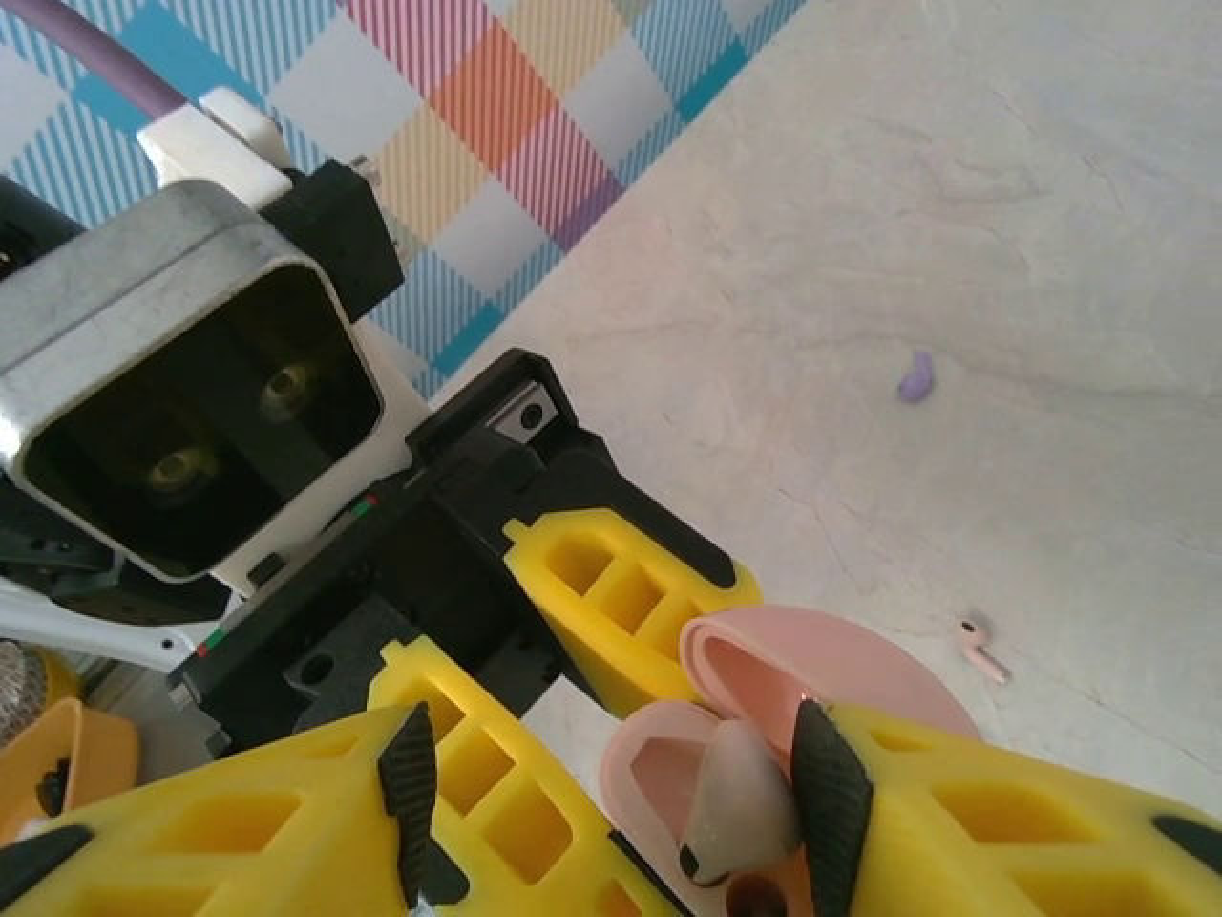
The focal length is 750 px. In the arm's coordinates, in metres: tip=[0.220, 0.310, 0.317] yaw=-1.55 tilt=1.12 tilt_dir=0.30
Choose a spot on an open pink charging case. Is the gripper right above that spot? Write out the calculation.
Open pink charging case: at (650, 765)
Going straight down, the gripper lands at: (660, 762)
Gap right in the image ~ -0.002 m
Gap up in the image ~ 0.000 m
Image right, in the arm's axes = (cos(yaw), sin(yaw)) = (cos(-1.55), sin(-1.55)) = (0.021, -1.000)
Image up, in the arm's axes = (-sin(yaw), cos(yaw)) = (1.000, 0.021)
Move = gap right * image right + gap up * image up = -0.002 * (0.021, -1.000) + 0.000 * (1.000, 0.021) = (0.000, 0.002) m
Goal = tip + move = (0.220, 0.310) + (0.000, 0.002) = (0.220, 0.312) m
Distance to move = sqrt(0.000**2 + 0.002**2) = 0.002 m
Lined up (within 0.02 m)? 0.002 < 0.02, so yes
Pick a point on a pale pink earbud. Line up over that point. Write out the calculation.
Pale pink earbud: at (737, 809)
Going straight down, the gripper lands at: (660, 762)
Gap right in the image ~ 0.014 m
Gap up in the image ~ -0.007 m
Image right, in the arm's axes = (cos(yaw), sin(yaw)) = (cos(-1.55), sin(-1.55)) = (0.021, -1.000)
Image up, in the arm's axes = (-sin(yaw), cos(yaw)) = (1.000, 0.021)
Move = gap right * image right + gap up * image up = 0.014 * (0.021, -1.000) + (-0.007) * (1.000, 0.021) = (-0.007, -0.014) m
Goal = tip + move = (0.220, 0.310) + (-0.007, -0.014) = (0.213, 0.296) m
Distance to move = sqrt((-0.007)**2 + (-0.014)**2) = 0.016 m
Lined up already (within 0.02 m)? 0.016 < 0.02, so yes
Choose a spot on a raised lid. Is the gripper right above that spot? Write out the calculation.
Raised lid: at (841, 658)
Going straight down, the gripper lands at: (660, 762)
Gap right in the image ~ 0.027 m
Gap up in the image ~ 0.009 m
Image right, in the arm's axes = (cos(yaw), sin(yaw)) = (cos(-1.55), sin(-1.55)) = (0.021, -1.000)
Image up, in the arm's axes = (-sin(yaw), cos(yaw)) = (1.000, 0.021)
Move = gap right * image right + gap up * image up = 0.027 * (0.021, -1.000) + 0.009 * (1.000, 0.021) = (0.010, -0.027) m
Goal = tip + move = (0.220, 0.310) + (0.010, -0.027) = (0.230, 0.283) m
Distance to move = sqrt(0.010**2 + (-0.027)**2) = 0.029 m
Lined up (within 0.02 m)? 0.029 >= 0.02, so no
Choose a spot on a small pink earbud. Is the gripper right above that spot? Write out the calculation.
Small pink earbud: at (978, 654)
Going straight down, the gripper lands at: (660, 762)
Gap right in the image ~ 0.023 m
Gap up in the image ~ 0.095 m
Image right, in the arm's axes = (cos(yaw), sin(yaw)) = (cos(-1.55), sin(-1.55)) = (0.021, -1.000)
Image up, in the arm's axes = (-sin(yaw), cos(yaw)) = (1.000, 0.021)
Move = gap right * image right + gap up * image up = 0.023 * (0.021, -1.000) + 0.095 * (1.000, 0.021) = (0.095, -0.021) m
Goal = tip + move = (0.220, 0.310) + (0.095, -0.021) = (0.315, 0.289) m
Distance to move = sqrt(0.095**2 + (-0.021)**2) = 0.097 m
Lined up (within 0.02 m)? 0.097 >= 0.02, so no
